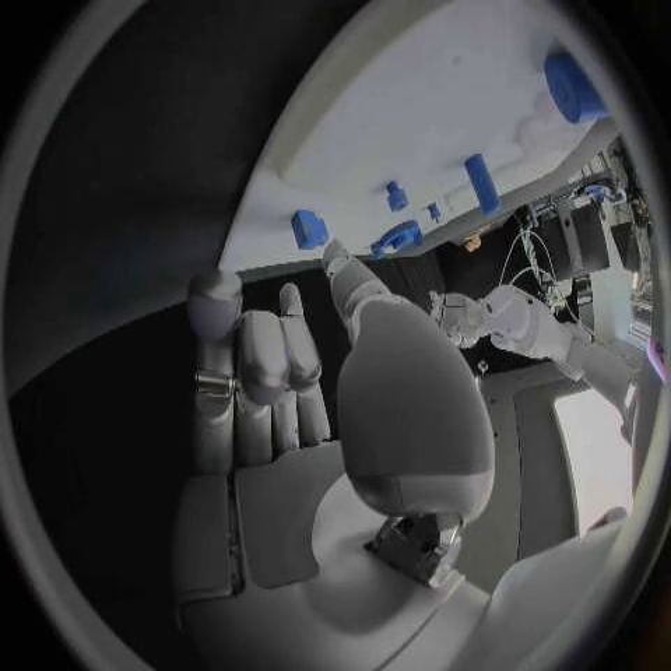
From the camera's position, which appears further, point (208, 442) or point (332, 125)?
point (208, 442)

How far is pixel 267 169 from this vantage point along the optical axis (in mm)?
82

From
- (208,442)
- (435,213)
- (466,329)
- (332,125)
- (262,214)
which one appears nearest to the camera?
(332,125)

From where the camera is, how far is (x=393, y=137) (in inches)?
2.76

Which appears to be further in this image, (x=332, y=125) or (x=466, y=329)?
(x=466, y=329)

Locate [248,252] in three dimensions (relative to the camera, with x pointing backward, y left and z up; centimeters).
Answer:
(-15.3, 7.3, 5.9)

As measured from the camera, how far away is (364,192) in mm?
119

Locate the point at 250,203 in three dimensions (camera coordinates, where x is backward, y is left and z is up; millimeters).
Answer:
(-100, 49, 65)

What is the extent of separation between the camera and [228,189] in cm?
9.1

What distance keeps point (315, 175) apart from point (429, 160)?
8.3 centimetres

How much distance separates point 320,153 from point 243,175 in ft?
0.167

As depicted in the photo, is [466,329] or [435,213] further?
[466,329]

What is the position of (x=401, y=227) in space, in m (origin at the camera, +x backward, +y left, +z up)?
(-0.244, -0.103, 0.124)

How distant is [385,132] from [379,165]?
27mm

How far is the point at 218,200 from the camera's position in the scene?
0.310ft

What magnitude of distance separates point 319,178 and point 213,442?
0.395 feet

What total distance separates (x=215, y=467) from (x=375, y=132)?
150mm

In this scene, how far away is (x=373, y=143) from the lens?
0.072 metres

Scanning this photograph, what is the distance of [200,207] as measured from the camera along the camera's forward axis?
90 millimetres

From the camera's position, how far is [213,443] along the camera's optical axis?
78 mm

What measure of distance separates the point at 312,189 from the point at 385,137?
0.044 meters

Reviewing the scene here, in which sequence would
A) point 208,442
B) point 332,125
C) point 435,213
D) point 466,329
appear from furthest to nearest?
point 466,329 > point 435,213 > point 208,442 > point 332,125

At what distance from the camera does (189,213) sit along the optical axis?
0.289ft
